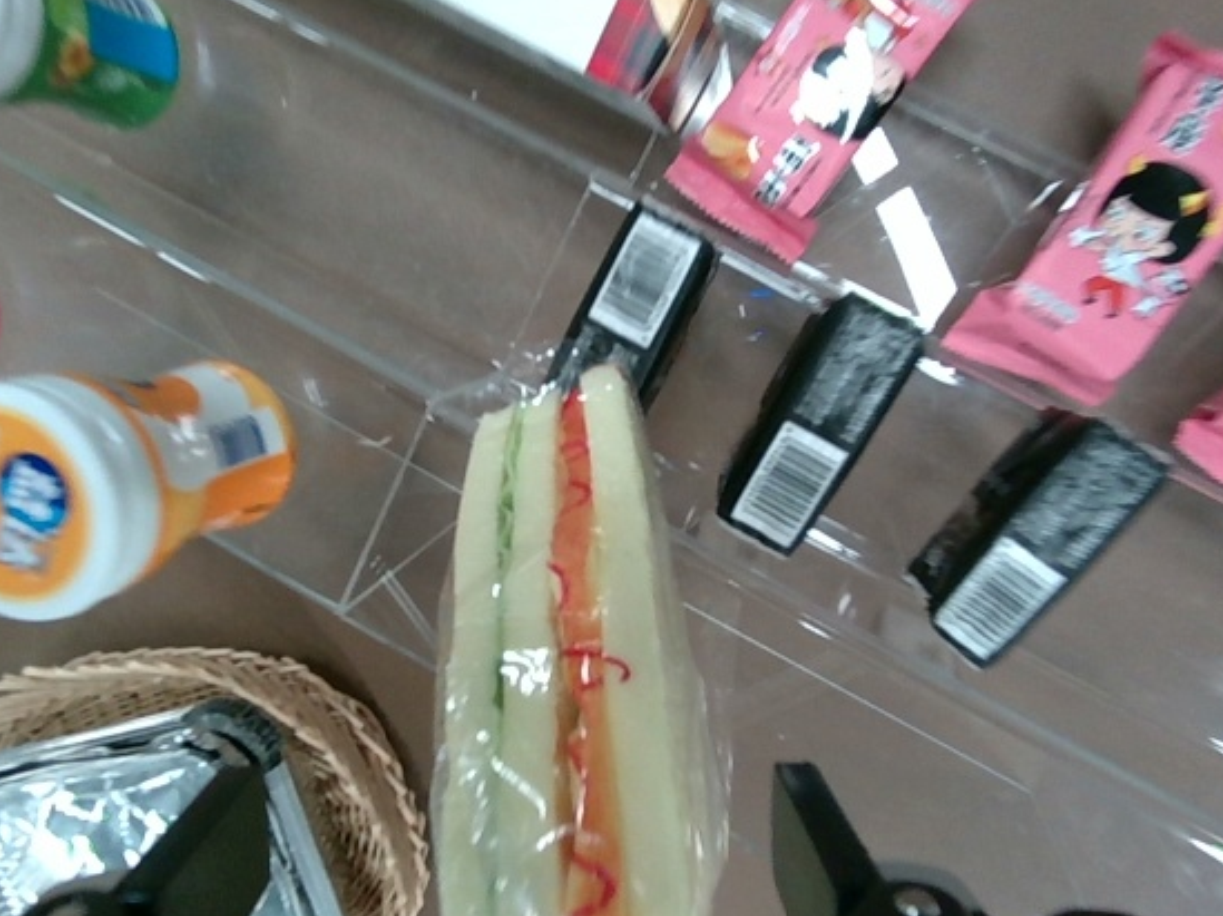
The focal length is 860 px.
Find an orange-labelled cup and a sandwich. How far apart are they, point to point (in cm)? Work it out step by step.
Orange-labelled cup: pixel (94, 489), depth ≈ 18.5 cm
Sandwich: pixel (569, 689), depth ≈ 18.3 cm
Offset in the image plane ≈ 11.1 cm
Depth offset = 18.5 − 18.3 = 0.2 cm
Total distance = √(offset in the image plane² + depth offset²) = √(11.1² + 0.2²) = 11.1 cm
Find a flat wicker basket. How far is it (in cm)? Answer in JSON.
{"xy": [339, 790], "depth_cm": 40.7}
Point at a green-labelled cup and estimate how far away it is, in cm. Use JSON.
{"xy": [27, 34], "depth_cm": 24.3}
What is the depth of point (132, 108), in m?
0.300
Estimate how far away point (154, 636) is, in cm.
46.7
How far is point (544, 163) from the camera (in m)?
0.375
